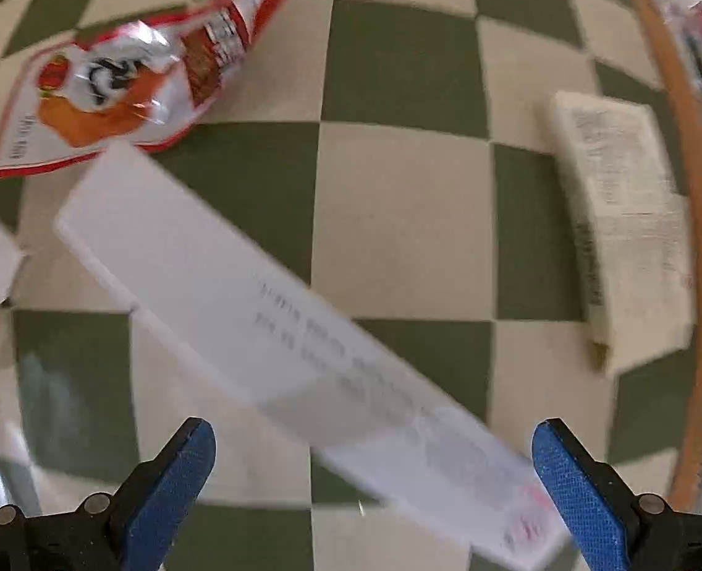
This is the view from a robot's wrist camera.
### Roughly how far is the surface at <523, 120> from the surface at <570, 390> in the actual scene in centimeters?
Around 12.9 centimeters

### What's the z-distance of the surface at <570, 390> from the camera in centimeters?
Around 15.2 centimeters

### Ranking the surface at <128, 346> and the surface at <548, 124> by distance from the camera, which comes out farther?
The surface at <548, 124>

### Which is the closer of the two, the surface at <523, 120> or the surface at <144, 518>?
The surface at <144, 518>

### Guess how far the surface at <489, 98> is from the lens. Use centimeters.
Around 15.5 centimeters

